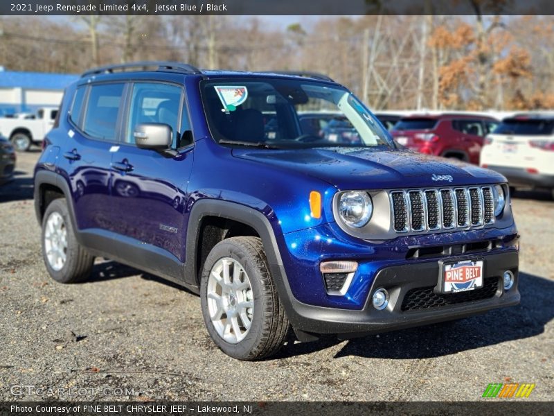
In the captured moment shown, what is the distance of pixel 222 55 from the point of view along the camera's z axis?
71.0 metres

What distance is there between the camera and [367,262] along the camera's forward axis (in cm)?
362

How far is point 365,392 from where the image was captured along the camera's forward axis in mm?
3811

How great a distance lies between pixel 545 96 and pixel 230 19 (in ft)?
125

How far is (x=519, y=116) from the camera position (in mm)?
13055

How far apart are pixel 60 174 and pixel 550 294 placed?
485 cm

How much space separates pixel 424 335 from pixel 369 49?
53151mm

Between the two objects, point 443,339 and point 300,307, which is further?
point 443,339

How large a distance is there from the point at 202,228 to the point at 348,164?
43.5 inches

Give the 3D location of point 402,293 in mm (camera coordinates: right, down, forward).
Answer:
(730, 497, 3705)

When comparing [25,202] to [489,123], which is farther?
[489,123]

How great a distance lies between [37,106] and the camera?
157ft

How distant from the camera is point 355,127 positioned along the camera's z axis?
216 inches

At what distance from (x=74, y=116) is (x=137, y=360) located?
2.89 m

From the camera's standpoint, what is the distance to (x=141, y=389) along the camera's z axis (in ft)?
12.2

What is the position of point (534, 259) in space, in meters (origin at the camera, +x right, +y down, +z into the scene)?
(3.16, 0.63, 7.80)

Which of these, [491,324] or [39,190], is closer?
[491,324]

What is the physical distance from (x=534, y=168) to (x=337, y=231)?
10133mm

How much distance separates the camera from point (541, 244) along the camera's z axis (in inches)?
343

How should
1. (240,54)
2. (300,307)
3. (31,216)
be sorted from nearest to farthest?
(300,307) < (31,216) < (240,54)

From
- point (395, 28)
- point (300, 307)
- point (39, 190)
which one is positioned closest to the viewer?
point (300, 307)

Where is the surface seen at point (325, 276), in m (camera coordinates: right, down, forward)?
(0.28, 0.39, 3.64)

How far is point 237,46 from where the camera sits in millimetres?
70688
